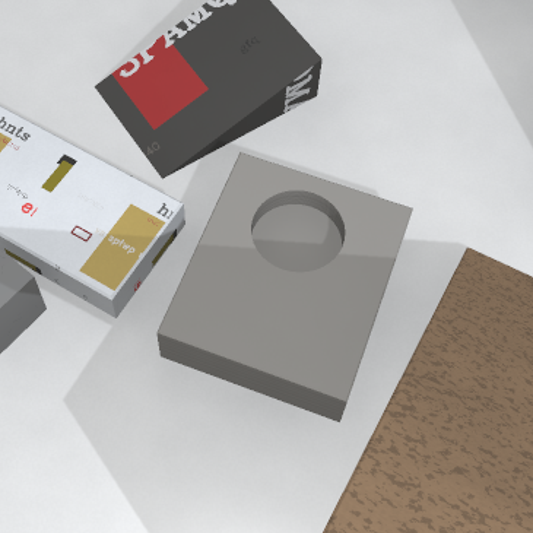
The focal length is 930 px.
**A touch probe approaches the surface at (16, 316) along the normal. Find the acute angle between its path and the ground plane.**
about 0 degrees

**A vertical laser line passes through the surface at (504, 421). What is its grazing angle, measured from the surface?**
about 46 degrees

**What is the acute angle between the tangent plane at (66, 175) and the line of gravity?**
about 90 degrees

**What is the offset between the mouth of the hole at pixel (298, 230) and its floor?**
about 0.008m

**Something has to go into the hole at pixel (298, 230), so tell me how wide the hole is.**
about 0.029m

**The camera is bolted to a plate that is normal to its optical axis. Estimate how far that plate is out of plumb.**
about 62 degrees

